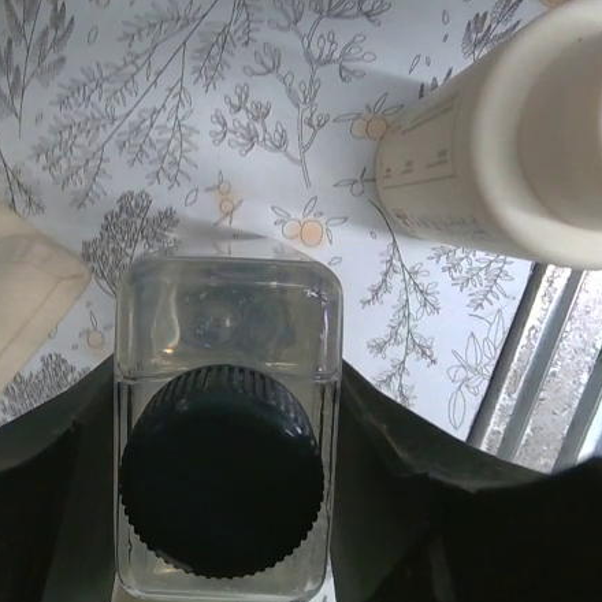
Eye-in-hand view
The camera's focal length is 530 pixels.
The true width of the dark cap at pixel 222,471 is 3.4 cm.
The straight-line distance between the cream bottle at pixel 535,159 and the dark cap at pixel 222,471 is 9.9 cm.
Depth comparison of the cream bottle at pixel 535,159 and the dark cap at pixel 222,471: the farther is the cream bottle.
